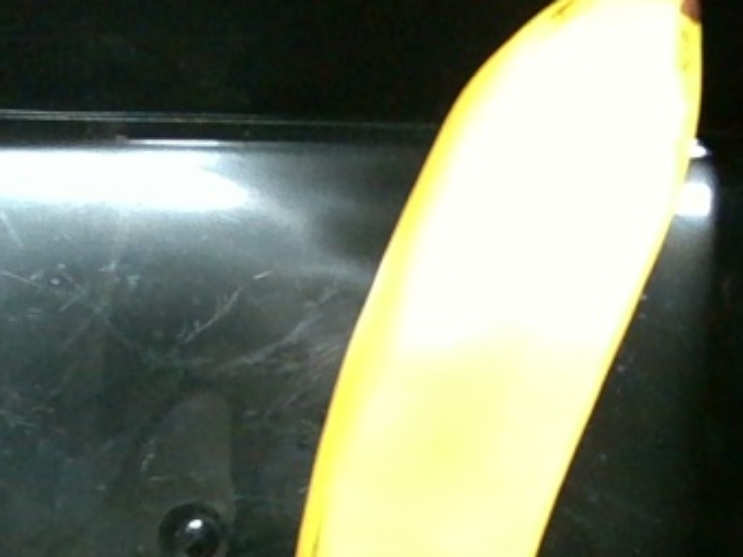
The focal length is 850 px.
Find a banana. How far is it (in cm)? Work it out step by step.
Position in the image: (475, 413)
Edge pixels: (340, 374), (577, 443)
Size in the image = √((577 − 340)² + (443 − 374)²) = 247 px
Actual size ≈ 3.4 cm
Distance = focal length × actual size ÷ size in the image = 850 × 3.4 ÷ 247 = 11.7 cm
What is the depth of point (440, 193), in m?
0.11
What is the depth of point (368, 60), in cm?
17.1
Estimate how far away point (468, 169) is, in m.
0.11
